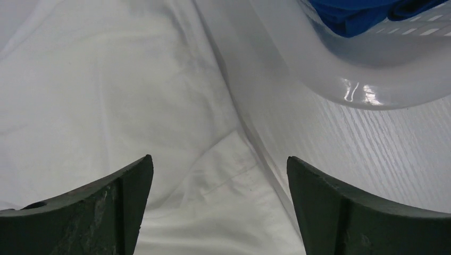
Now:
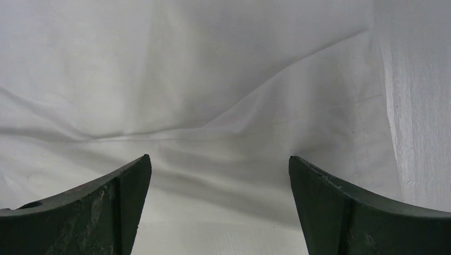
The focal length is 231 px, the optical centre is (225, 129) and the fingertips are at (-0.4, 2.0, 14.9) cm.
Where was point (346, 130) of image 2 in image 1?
[247, 189]
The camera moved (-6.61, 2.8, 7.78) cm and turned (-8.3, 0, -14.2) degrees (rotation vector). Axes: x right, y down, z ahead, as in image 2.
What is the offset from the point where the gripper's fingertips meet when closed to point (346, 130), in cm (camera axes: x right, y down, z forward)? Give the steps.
In image 1: (247, 189)
Lens distortion: small
Corrected for the turn = (247, 189) rotated by (8.3, 0, 14.2) degrees = (235, 158)
Shift in x = 235 − 346 = -111 px
Pixels from centre = 235 − 225 = 10 px
Depth = (focal length × move right − pixels from centre × move ahead) / shift = (231 × (-6.61) − 10 × 7.78) / (-111) = (-1526.91 − 77.8) / (-111) = -1604.71 / (-111) = 14.5 cm
Right of the camera = (x − centre x) × depth / focal length = (346 − 225) × 14.5 / 231 = 7.6 cm
Down from the camera = (y − centre y) × depth / focal length = (130 − 129) × 14.5 / 231 = 0.1 cm
Offset = (right, down, depth) − fingertips = (7.6, 0.1, 14.5) − (-0.4, 2.0, 14.9) = (8.0, -1.9, -0.4) cm
Between the fingers? no
